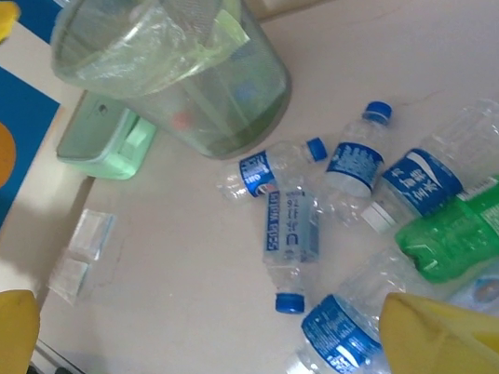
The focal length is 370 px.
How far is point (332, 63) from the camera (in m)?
0.56
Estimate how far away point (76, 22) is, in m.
0.55
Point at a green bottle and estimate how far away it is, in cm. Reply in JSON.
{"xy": [444, 243], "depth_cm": 32.1}
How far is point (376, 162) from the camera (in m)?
0.41
